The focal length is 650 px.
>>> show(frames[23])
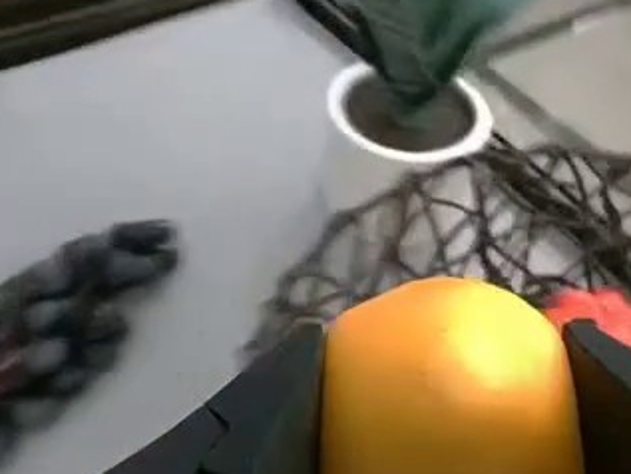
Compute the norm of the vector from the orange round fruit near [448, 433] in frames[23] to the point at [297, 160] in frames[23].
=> The orange round fruit near [448, 433] in frames[23] and the point at [297, 160] in frames[23] sit about 0.371 metres from each other.
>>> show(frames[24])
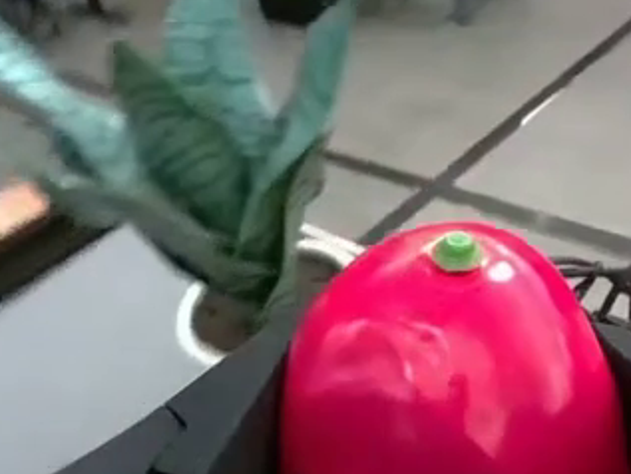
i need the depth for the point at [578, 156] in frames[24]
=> The point at [578, 156] in frames[24] appears at a camera distance of 1.959 metres.
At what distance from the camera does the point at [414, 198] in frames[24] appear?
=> The z-distance from the camera to the point at [414, 198] in frames[24] is 1.952 metres.
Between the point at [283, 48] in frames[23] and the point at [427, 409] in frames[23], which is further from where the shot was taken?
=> Seen from the camera, of the point at [427, 409] in frames[23] and the point at [283, 48] in frames[23] the further one is the point at [283, 48] in frames[23].
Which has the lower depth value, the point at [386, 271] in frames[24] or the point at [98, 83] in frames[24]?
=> In the comparison between the point at [386, 271] in frames[24] and the point at [98, 83] in frames[24], the closer to the camera is the point at [386, 271] in frames[24].
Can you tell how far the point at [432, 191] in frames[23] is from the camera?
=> The depth of the point at [432, 191] in frames[23] is 0.313 metres.
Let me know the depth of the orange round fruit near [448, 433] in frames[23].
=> Relative to the camera, the orange round fruit near [448, 433] in frames[23] sits at a depth of 0.082 metres.
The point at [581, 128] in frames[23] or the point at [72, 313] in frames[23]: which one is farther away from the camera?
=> Between the point at [72, 313] in frames[23] and the point at [581, 128] in frames[23], the one that lies farther from the camera is the point at [581, 128] in frames[23].
